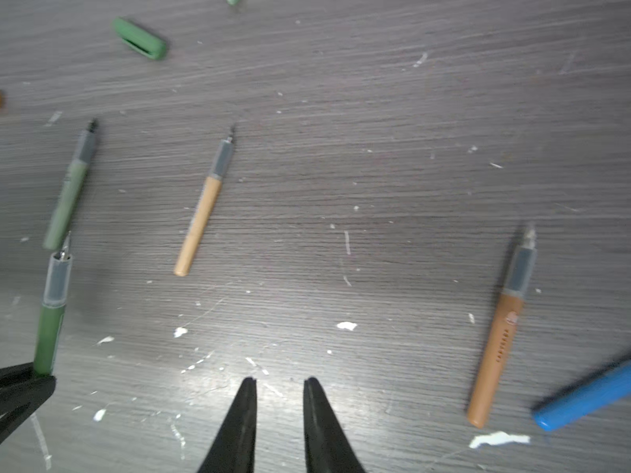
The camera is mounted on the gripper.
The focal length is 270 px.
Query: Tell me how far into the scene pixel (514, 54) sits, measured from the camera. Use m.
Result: approx. 0.204 m
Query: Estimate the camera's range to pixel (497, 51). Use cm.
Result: approx. 20.5 cm
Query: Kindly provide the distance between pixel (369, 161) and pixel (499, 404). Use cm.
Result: approx. 17.3 cm
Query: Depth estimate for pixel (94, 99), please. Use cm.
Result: approx. 23.4 cm
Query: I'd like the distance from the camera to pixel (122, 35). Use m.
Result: approx. 0.227 m
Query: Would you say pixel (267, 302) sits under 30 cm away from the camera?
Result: yes
